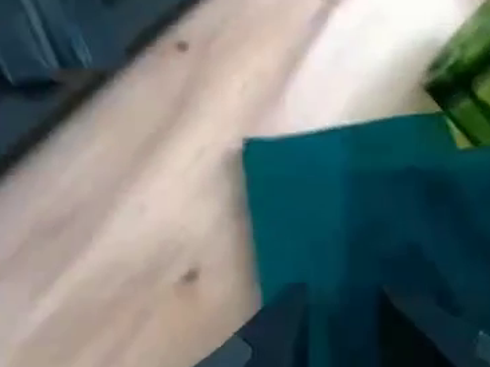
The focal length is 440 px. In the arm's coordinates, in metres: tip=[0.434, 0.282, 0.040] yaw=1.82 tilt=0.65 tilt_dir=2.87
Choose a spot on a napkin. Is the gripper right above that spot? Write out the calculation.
Napkin: at (415, 251)
Where the gripper would land: (333, 304)
Error right in the picture ≈ 0.022 m
Error up in the picture ≈ 0.015 m
Picture right, in the arm's axes = (cos(yaw), sin(yaw)) = (cos(1.82), sin(1.82)) = (-0.247, 0.969)
Picture up, in the arm's axes = (-sin(yaw), cos(yaw)) = (-0.969, -0.247)
Move = error right * picture right + error up * picture up = 0.022 * (-0.247, 0.969) + 0.015 * (-0.969, -0.247) = (-0.020, 0.018) m
New position = tip + move = (0.434, 0.282) + (-0.020, 0.018) = (0.414, 0.300) m
Length of the move = sqrt((-0.020)^2 + 0.018^2) = 0.027 m
Lined up (within 0.02 m)? 0.027 >= 0.02, so no
